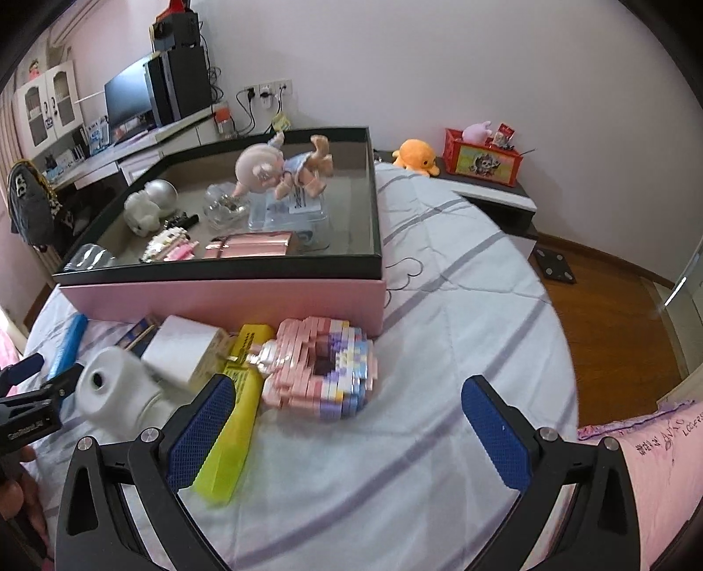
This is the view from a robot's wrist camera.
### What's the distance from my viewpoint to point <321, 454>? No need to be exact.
0.11 m.

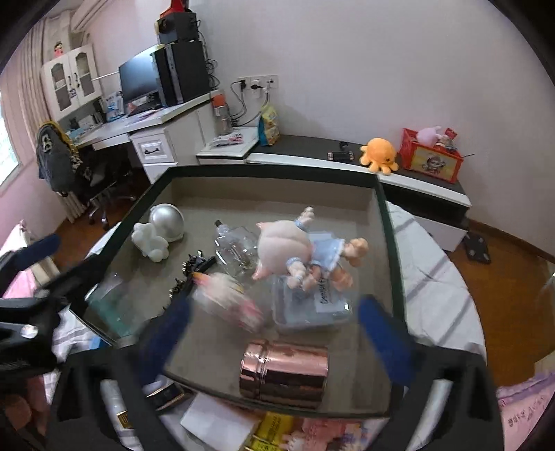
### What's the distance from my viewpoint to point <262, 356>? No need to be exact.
0.12 m.

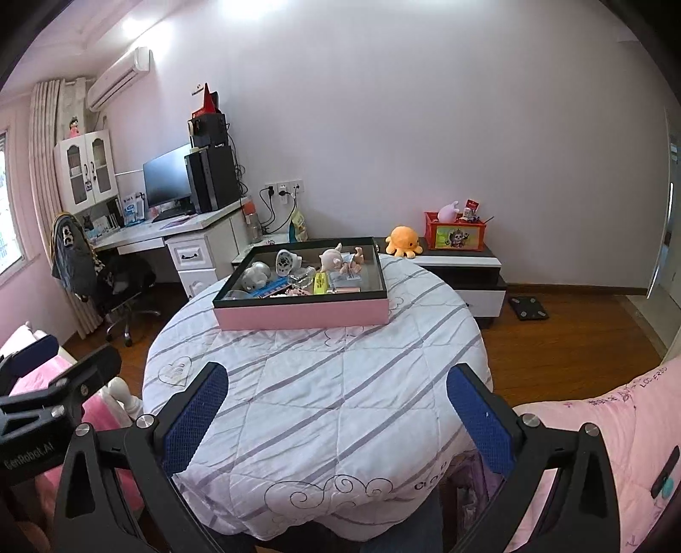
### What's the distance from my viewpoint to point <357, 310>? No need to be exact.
0.39 m.

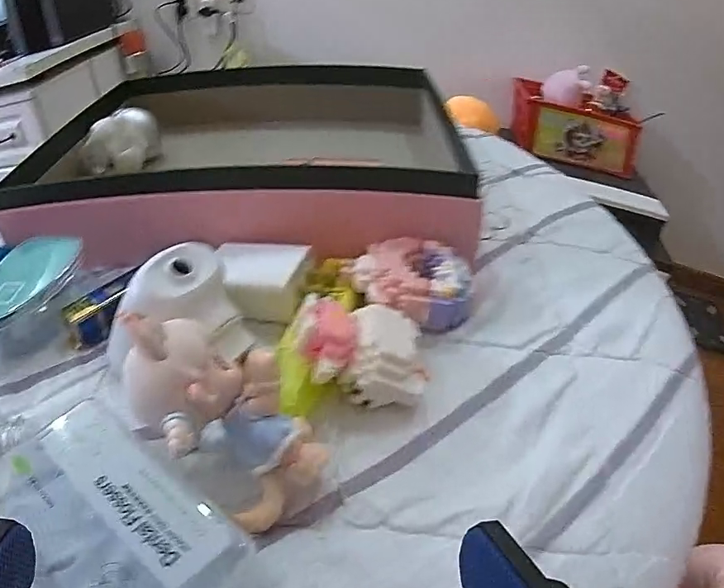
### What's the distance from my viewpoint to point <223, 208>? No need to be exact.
0.25 m.

